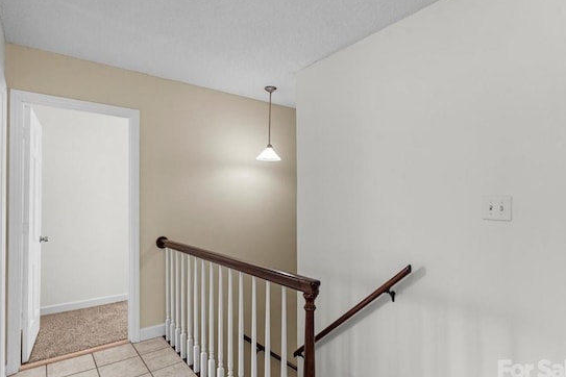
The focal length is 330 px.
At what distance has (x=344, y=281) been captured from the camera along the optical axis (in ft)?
7.89

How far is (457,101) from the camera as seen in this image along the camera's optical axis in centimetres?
183

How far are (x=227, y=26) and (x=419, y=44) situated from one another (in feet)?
3.92

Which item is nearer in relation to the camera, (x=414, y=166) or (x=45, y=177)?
(x=414, y=166)

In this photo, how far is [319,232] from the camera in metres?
2.63

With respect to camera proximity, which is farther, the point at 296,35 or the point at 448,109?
the point at 296,35

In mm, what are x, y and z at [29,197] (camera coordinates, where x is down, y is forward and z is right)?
(66, 2347, -1874)

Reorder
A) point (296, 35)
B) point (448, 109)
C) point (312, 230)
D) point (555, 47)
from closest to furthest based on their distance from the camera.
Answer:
point (555, 47), point (448, 109), point (296, 35), point (312, 230)

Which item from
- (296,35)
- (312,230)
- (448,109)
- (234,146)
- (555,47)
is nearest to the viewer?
(555,47)

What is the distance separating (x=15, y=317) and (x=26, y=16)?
1.96m

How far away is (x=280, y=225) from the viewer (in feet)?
12.4

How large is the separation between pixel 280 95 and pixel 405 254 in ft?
7.24

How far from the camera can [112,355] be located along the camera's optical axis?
2.41 metres

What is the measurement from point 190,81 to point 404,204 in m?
2.19

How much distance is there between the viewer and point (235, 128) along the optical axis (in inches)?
134

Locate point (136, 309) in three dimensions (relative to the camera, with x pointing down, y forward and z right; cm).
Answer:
(101, 263, -122)

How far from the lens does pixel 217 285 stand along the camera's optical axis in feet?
10.5

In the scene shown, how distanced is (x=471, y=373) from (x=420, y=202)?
3.06 feet

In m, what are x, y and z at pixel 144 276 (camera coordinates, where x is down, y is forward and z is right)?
(0.75, 2.70, -1.17)

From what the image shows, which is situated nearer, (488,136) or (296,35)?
(488,136)

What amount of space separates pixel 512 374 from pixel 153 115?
3.00 m

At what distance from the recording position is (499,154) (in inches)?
65.1

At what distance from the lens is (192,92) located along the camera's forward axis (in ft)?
10.2
